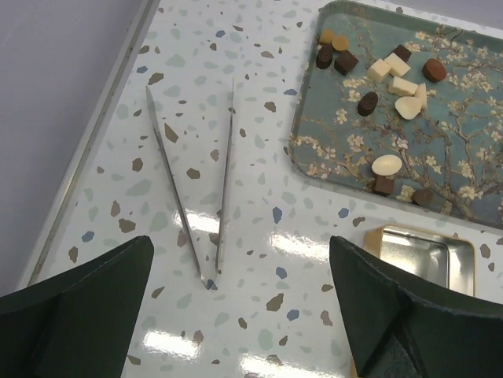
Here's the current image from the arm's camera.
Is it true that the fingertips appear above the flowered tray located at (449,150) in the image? No.
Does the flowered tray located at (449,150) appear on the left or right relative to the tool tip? The flowered tray located at (449,150)? right.
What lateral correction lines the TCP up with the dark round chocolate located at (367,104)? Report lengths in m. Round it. 0.17 m right, approximately.
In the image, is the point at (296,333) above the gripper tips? No.
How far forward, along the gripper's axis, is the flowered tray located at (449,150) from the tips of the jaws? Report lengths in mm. Still 251 mm.
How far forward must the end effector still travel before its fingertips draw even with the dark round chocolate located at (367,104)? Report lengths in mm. About 298 mm.
